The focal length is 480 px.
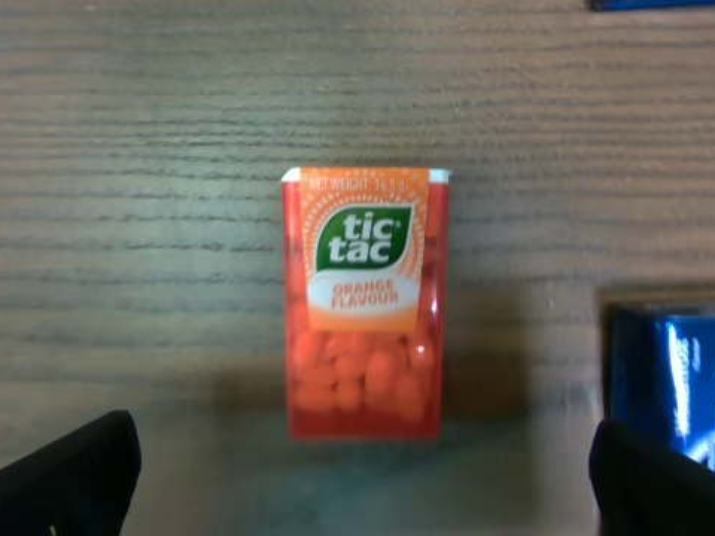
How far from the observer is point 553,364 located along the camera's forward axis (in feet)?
0.420

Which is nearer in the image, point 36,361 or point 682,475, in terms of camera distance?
point 682,475

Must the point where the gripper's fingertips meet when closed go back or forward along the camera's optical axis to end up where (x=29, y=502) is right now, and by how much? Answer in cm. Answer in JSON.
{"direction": "back", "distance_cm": 2.5}

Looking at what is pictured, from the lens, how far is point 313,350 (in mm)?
106

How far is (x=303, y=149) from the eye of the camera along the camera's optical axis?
0.389ft

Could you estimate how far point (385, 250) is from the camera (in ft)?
0.344

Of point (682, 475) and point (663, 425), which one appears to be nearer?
point (682, 475)

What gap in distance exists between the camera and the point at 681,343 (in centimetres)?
10.3

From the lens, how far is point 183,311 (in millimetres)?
119

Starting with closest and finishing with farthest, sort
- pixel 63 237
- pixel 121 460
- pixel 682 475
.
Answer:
pixel 682 475 < pixel 121 460 < pixel 63 237

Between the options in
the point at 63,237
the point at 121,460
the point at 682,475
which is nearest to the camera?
the point at 682,475

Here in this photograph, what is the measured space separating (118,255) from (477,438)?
10.3 centimetres

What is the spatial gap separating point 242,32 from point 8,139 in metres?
0.061

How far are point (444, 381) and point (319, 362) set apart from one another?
38 millimetres

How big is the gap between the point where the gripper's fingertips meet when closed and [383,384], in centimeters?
1.6

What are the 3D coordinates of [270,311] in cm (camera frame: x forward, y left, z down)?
(12.1, 2.2, 1.1)

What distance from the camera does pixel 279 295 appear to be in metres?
0.121

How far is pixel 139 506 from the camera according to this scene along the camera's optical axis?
0.122 metres

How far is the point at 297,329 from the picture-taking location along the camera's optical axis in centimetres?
10.7

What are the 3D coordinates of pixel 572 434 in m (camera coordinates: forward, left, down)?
(0.129, -0.058, 0.045)

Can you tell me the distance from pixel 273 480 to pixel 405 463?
1.37 inches

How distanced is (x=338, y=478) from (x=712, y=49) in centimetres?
14.8

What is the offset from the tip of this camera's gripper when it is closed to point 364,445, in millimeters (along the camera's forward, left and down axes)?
(29, -2, 10)

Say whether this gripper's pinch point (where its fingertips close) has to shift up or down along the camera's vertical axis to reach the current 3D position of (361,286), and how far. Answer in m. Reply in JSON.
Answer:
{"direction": "up", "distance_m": 0.032}

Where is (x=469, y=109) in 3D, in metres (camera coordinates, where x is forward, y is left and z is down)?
(0.121, -0.028, -0.040)
